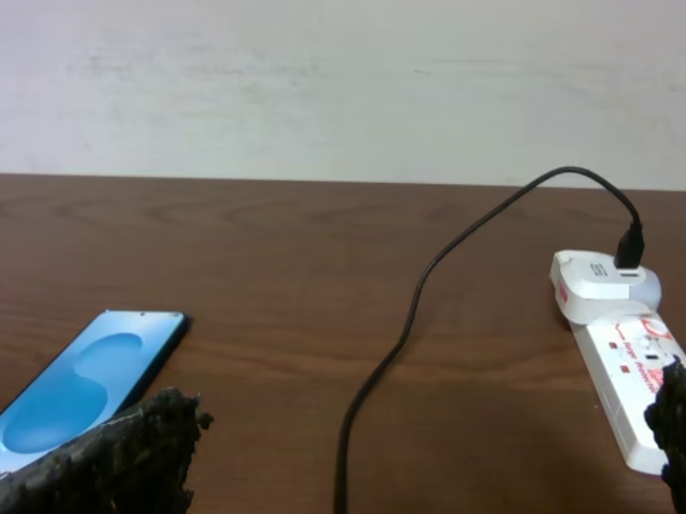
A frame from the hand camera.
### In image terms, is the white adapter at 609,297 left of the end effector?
No

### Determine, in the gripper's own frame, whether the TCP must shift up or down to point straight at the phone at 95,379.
Down

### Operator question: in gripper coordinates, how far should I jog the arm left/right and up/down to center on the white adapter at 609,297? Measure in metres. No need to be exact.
Right by 0.14 metres and down by 0.10 metres

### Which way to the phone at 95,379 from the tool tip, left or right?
Left

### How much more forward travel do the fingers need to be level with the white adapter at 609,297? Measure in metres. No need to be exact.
About 0.22 metres

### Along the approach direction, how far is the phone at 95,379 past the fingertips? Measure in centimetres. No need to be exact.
About 17 centimetres

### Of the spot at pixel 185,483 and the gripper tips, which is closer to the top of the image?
The gripper tips

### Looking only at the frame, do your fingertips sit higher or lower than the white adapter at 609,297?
Lower

